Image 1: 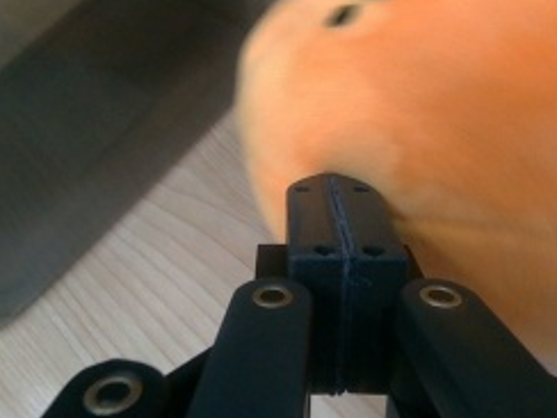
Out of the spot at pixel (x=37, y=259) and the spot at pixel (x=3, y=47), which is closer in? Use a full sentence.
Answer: Comparing how far the spot at pixel (x=37, y=259) and the spot at pixel (x=3, y=47) are from the camera, the nearer is the spot at pixel (x=37, y=259).
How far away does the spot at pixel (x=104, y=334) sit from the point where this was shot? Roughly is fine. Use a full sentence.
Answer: The spot at pixel (x=104, y=334) has a depth from the camera of 7 inches.
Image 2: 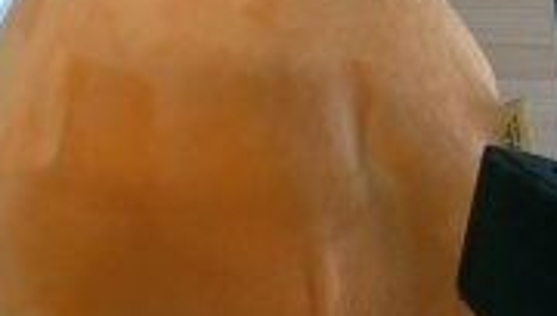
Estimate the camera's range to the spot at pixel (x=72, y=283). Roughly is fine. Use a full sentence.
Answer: The depth at the spot at pixel (x=72, y=283) is 4 inches.
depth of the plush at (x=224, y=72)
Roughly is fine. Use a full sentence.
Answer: The camera sees the plush at (x=224, y=72) at a depth of 4 inches.
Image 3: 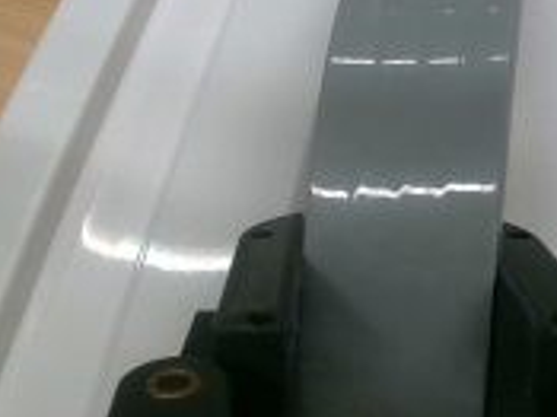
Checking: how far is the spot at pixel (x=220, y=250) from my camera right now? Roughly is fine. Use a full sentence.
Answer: The spot at pixel (x=220, y=250) sits 5 inches from the camera.
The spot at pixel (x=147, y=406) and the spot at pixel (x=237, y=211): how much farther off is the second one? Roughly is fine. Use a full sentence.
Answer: Subtracting the depth of the spot at pixel (x=147, y=406) from that of the spot at pixel (x=237, y=211) gives 3 inches.
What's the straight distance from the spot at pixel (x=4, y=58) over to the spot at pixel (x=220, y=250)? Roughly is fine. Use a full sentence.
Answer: The spot at pixel (x=4, y=58) and the spot at pixel (x=220, y=250) sit about 3 inches from each other.
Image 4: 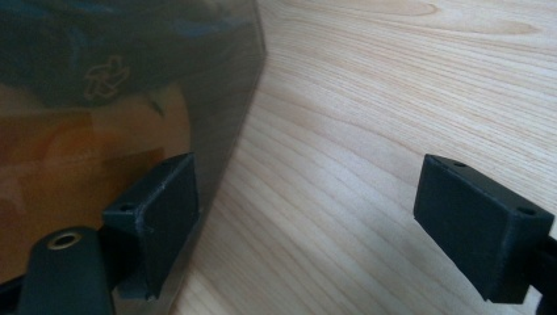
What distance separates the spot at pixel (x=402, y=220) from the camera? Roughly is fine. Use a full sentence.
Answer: The range from the camera to the spot at pixel (x=402, y=220) is 5 inches.
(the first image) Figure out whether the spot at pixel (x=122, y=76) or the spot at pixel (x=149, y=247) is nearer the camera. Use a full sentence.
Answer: The nearer to the camera, of the spot at pixel (x=149, y=247) and the spot at pixel (x=122, y=76), is the spot at pixel (x=149, y=247).
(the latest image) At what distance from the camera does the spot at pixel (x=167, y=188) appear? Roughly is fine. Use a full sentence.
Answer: Looking through the camera, the spot at pixel (x=167, y=188) is about 3 inches away.
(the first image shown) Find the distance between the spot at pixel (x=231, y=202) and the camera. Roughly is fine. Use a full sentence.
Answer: The spot at pixel (x=231, y=202) has a depth from the camera of 8 inches.
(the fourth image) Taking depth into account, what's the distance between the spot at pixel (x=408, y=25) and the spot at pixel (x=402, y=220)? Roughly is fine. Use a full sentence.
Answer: The direct distance between the spot at pixel (x=408, y=25) and the spot at pixel (x=402, y=220) works out to 5 inches.
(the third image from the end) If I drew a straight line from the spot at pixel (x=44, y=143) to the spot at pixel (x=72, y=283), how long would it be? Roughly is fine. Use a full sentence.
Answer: A straight line from the spot at pixel (x=44, y=143) to the spot at pixel (x=72, y=283) would be 1 inch long.
